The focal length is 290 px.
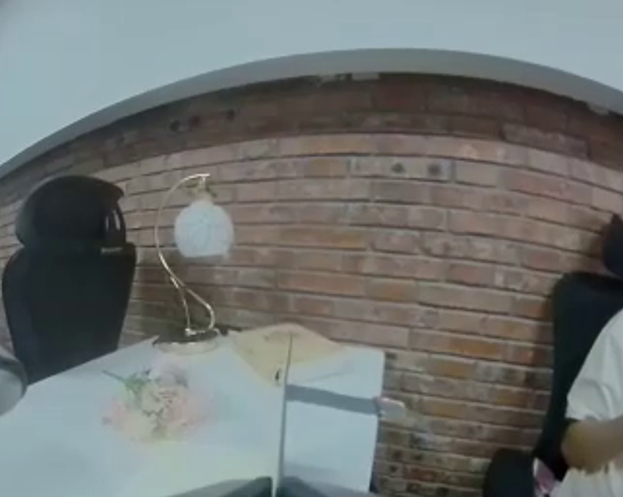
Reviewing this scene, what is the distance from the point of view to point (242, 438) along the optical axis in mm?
310

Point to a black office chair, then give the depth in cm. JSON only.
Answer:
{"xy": [68, 294], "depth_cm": 50.0}

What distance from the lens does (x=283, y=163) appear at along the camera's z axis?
79.2 cm

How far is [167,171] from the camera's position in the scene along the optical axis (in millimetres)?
882

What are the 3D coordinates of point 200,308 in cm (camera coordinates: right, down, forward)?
(-28.3, 14.4, 69.7)

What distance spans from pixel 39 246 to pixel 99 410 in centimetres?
34.1

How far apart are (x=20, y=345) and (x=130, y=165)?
0.71 m

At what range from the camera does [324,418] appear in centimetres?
37.8

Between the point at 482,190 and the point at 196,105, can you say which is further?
the point at 196,105

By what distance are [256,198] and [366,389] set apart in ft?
1.86

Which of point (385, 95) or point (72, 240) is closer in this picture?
point (72, 240)

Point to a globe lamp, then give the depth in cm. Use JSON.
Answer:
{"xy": [202, 231], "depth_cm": 59.7}

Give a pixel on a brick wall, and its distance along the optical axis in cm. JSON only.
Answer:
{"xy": [434, 263], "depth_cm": 69.7}

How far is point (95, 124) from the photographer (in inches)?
34.74

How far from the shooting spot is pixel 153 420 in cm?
28.6

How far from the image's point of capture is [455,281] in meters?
0.68

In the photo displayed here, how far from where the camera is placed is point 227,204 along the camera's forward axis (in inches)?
32.61

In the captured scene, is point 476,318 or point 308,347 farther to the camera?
point 476,318

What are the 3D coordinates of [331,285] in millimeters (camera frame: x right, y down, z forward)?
(53, 93, 751)

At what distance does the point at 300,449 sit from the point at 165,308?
74.5cm
